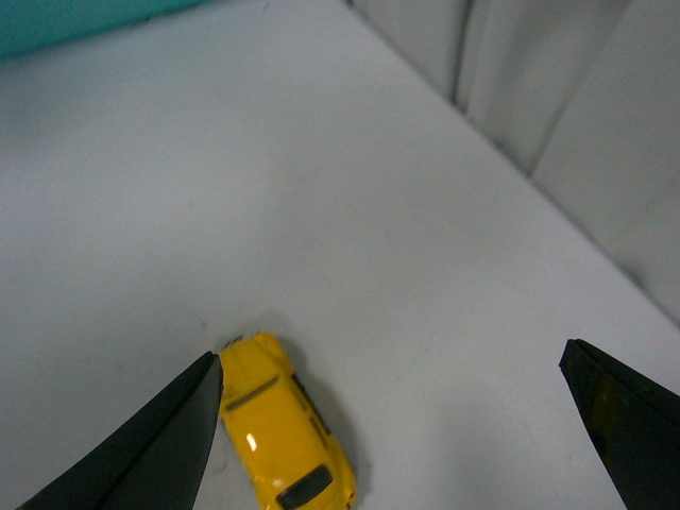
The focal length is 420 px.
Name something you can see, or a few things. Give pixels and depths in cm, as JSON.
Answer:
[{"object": "toy", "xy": [282, 426], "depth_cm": 19.5}]

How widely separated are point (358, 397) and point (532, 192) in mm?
195

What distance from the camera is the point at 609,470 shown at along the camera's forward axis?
0.283 feet

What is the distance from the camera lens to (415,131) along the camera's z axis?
0.346 metres

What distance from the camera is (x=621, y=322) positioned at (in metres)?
0.262

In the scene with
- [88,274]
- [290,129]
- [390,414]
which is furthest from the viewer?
[290,129]

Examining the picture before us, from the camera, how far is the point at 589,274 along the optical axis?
0.279m

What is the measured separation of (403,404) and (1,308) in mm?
263

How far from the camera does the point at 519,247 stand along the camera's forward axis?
11.43 inches

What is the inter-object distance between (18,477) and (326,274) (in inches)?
8.00

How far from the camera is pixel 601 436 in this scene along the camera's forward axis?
0.285 feet

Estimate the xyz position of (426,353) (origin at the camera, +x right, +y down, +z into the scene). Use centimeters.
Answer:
(5.2, 5.6, 25.6)

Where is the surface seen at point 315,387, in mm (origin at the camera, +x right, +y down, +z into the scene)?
(-15, 74, 244)

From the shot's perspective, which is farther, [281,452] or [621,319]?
[621,319]

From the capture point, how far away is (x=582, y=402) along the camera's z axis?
0.303 feet

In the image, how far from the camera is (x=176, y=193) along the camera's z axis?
0.320m

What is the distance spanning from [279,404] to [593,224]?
236mm

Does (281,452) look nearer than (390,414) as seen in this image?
Yes
